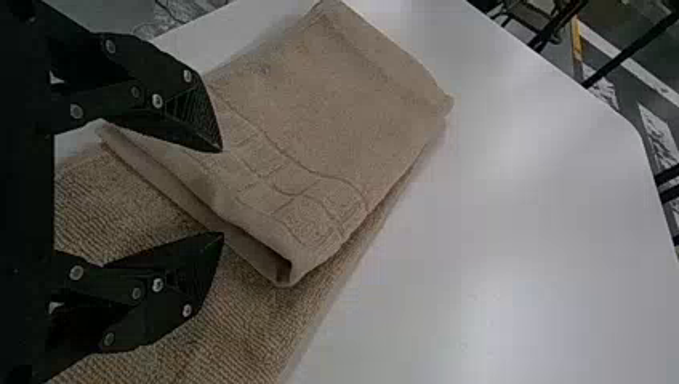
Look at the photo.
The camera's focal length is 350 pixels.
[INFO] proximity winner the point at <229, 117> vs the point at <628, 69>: point at <229, 117>
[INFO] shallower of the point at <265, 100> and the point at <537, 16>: point at <265, 100>
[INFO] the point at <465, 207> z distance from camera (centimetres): 32.2
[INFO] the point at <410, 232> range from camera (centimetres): 27.8
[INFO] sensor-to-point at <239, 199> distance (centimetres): 21.6
